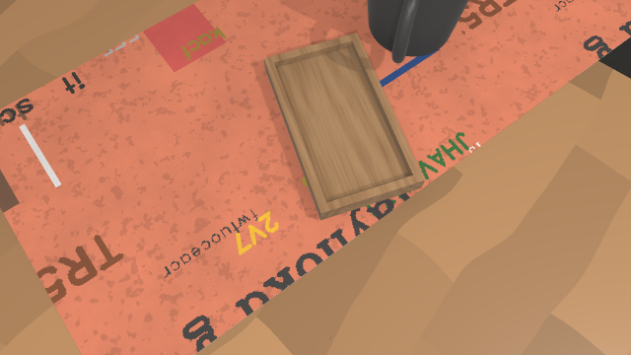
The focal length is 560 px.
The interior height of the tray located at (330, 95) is 8 mm.
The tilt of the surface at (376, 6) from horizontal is 85 deg.
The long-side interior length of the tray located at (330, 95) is 128 mm.
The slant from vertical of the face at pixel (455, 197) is 90 deg.
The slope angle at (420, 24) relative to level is 86 deg.
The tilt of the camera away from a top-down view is 24 deg.
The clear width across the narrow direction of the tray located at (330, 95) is 67 mm.
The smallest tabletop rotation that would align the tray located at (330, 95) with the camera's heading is 20 deg.
